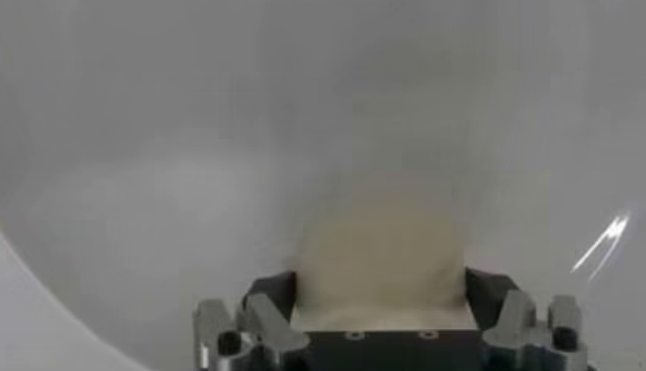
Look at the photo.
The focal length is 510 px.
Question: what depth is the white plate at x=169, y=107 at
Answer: about 20.7 cm

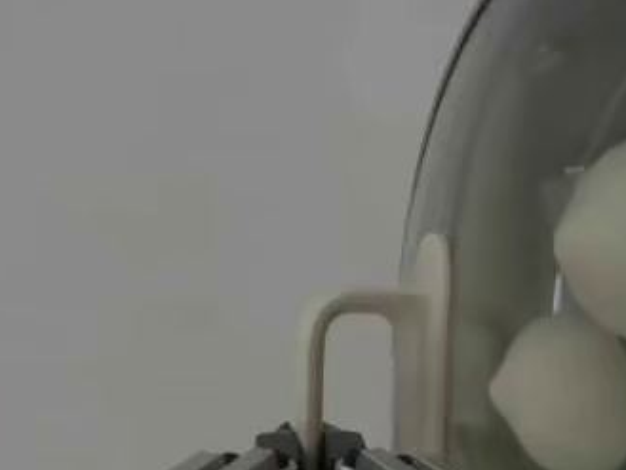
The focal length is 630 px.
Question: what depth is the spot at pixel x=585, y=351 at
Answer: about 27.3 cm

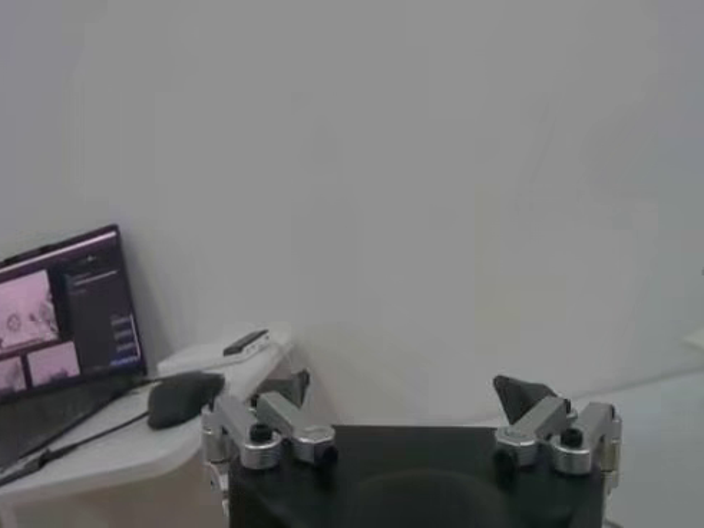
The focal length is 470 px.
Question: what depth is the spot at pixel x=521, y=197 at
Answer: about 65.4 cm

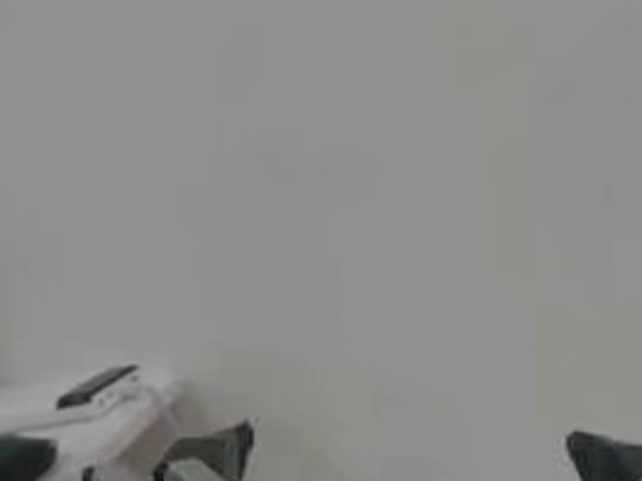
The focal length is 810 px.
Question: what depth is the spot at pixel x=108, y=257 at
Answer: about 77.6 cm

